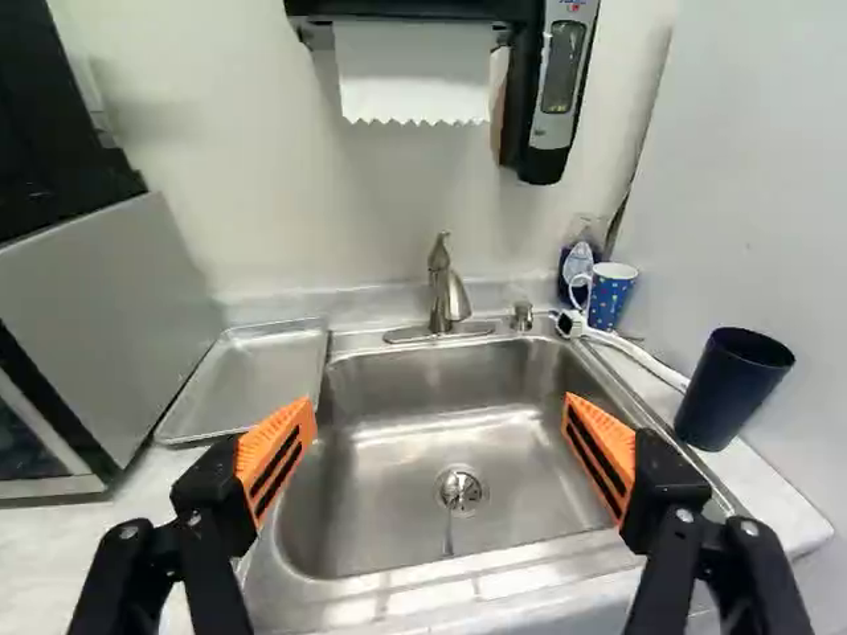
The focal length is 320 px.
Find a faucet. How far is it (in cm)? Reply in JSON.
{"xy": [451, 304], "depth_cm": 46.3}
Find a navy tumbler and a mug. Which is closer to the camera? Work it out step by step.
Navy tumbler: at (743, 364), depth ~ 37.5 cm
Mug: at (613, 278), depth ~ 64.0 cm
Compare the depths: 37.5 < 64.0
Closer to the camera: navy tumbler
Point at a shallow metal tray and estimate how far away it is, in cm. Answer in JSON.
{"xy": [260, 367], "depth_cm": 63.0}
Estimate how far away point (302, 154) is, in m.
0.581
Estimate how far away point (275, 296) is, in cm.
70.5
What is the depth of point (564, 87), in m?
0.525
